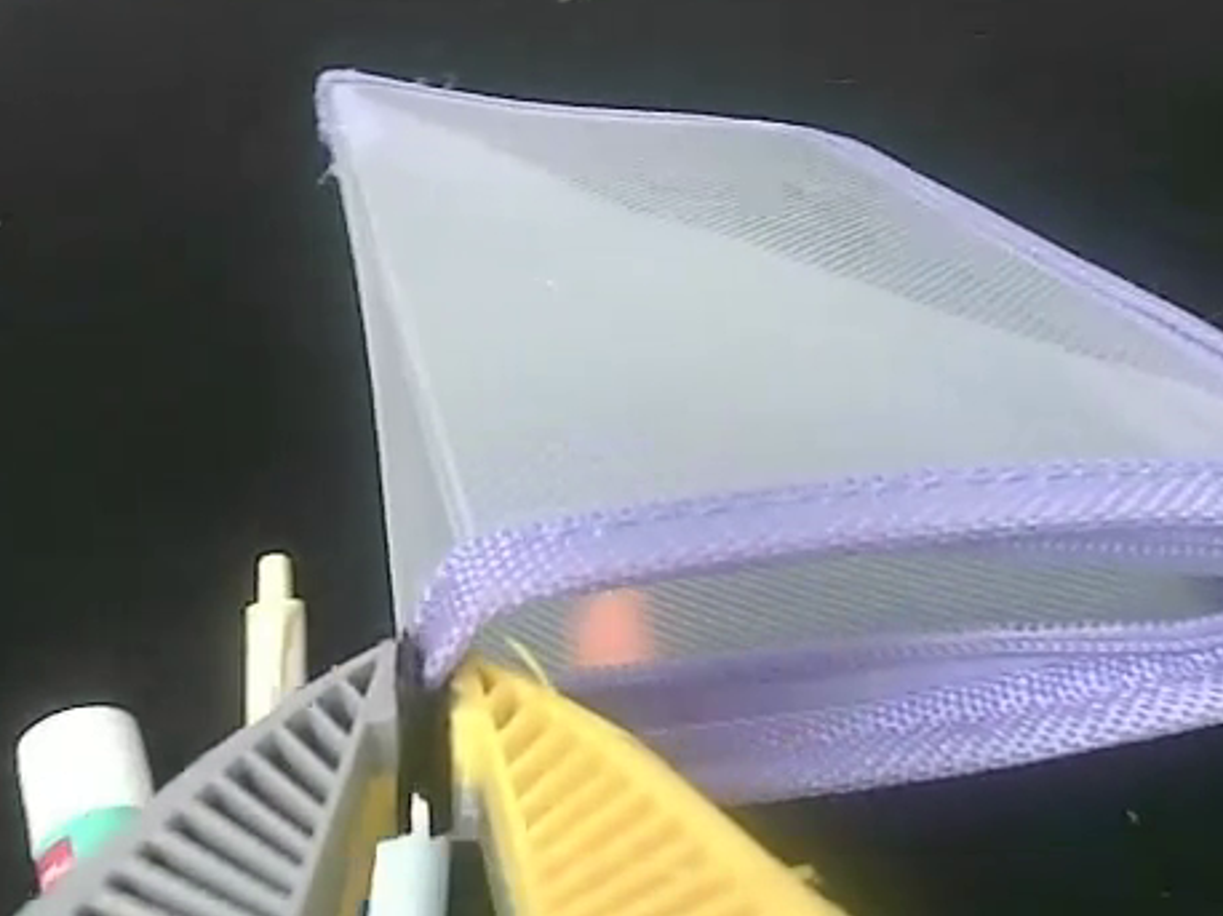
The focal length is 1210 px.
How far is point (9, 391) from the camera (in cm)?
32.1
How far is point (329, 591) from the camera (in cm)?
26.3
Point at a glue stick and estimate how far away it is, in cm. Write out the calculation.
Pixel: (84, 781)
Edge pixels: (25, 807), (149, 776)
Span in the image = sqrt((149 - 25)^2 + (807 - 776)^2) = 128 px
Physical span ≈ 2.2 cm
Distance from the camera = focal length * physical span / span in the image = 1210 * 2.2 / 128 = 20.8 cm
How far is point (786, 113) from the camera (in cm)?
35.8
